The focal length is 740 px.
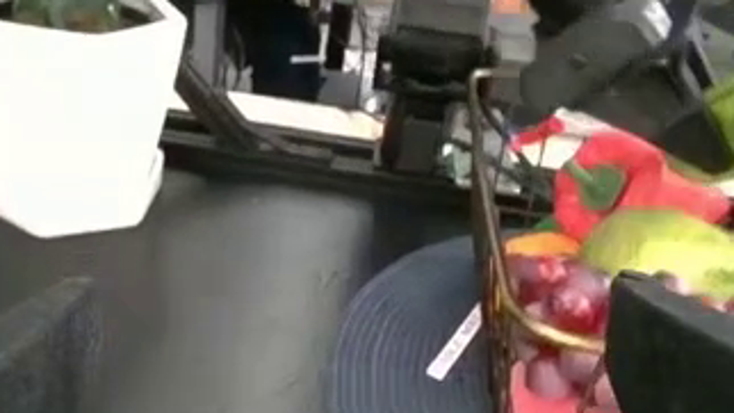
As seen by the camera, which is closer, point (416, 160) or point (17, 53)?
point (17, 53)

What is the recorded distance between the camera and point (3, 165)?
0.44 metres

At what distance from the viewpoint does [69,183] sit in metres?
0.45

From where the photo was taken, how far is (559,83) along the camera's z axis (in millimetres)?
296

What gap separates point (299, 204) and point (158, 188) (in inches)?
4.11

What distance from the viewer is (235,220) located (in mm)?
514

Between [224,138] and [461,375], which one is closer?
[461,375]

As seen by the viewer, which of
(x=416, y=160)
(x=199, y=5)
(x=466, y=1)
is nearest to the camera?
(x=466, y=1)

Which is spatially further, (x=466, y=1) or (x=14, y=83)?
(x=466, y=1)

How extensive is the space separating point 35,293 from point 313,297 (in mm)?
160

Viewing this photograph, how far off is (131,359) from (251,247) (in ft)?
0.43

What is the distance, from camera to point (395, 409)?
14.45 inches

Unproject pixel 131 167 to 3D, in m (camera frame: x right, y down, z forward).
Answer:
(-0.152, -0.025, 0.463)

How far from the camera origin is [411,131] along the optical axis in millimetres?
570

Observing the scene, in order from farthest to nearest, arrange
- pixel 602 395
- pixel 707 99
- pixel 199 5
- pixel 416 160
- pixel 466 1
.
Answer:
pixel 199 5, pixel 416 160, pixel 466 1, pixel 707 99, pixel 602 395

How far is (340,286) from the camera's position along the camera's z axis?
18.04 inches

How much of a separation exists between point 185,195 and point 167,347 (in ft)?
0.58

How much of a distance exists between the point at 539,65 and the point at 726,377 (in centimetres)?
22.8

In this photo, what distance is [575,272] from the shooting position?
0.28m

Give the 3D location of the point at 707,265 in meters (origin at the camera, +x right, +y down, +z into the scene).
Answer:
(0.135, 0.023, 0.310)

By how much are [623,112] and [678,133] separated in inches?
1.04

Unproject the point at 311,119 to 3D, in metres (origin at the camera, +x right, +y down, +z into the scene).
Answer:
(-0.053, -0.080, 0.681)

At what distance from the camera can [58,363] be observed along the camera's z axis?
0.09 meters
